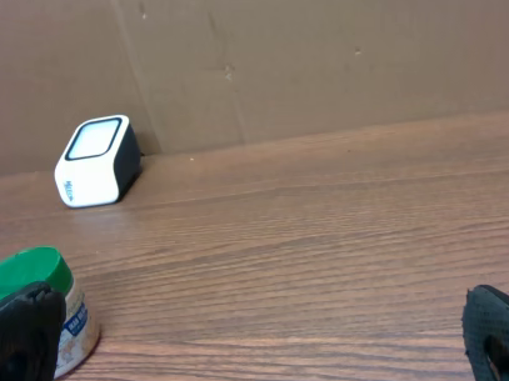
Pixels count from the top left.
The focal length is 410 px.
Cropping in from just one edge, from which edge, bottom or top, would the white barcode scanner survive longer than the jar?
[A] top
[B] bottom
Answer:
B
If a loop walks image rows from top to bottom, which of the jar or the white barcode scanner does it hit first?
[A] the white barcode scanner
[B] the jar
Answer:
A
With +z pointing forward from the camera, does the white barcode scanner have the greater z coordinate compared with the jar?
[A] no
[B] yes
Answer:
B
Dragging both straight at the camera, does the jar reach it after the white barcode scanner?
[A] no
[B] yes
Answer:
A
